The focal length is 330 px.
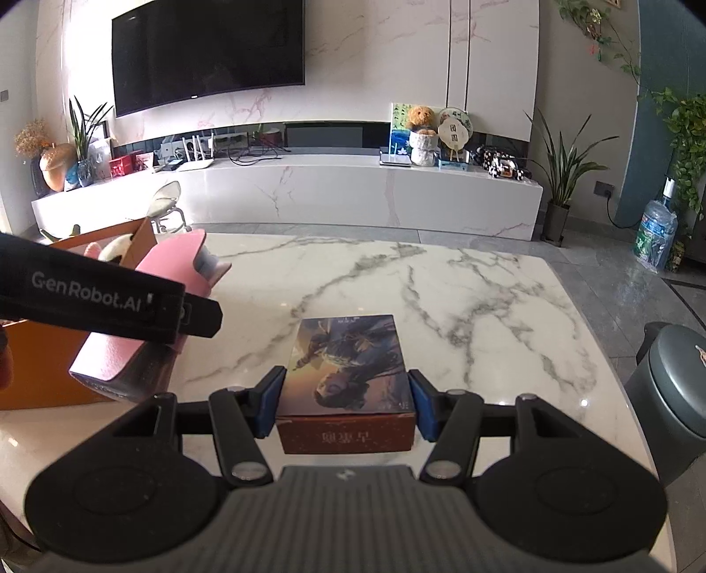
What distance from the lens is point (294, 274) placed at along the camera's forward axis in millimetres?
473

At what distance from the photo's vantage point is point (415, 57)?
1.282 metres

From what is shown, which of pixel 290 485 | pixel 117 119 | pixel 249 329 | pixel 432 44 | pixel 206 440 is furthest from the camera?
pixel 117 119

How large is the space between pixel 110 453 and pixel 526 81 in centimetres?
192.6

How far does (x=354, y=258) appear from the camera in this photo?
511 millimetres

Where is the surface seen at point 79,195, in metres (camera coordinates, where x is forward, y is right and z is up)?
(1.548, -1.743, 0.659)

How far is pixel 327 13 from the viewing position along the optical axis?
117.4 cm

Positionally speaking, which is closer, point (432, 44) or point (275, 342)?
point (275, 342)

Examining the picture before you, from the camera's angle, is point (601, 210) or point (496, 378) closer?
point (496, 378)

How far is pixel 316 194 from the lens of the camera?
1507 millimetres

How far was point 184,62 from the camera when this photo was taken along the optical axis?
1.240 metres

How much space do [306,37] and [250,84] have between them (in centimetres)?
37.5

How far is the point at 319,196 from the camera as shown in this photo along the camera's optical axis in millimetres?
1513

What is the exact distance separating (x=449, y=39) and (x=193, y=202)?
5.157 feet

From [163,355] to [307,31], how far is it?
1746mm

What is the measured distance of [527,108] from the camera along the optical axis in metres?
1.337

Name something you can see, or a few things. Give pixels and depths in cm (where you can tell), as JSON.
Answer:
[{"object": "pink pouch", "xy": [176, 259], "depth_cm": 15.3}, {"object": "potted plant", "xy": [558, 176], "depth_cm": 138.7}, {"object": "water bottle", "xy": [657, 233]}, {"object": "orange box", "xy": [48, 361]}, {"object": "picture-printed box", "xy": [346, 366], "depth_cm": 13.2}, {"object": "white TV bench", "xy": [308, 190], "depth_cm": 149.9}]

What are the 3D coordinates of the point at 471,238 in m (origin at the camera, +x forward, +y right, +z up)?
(1.512, 0.599, 0.285)
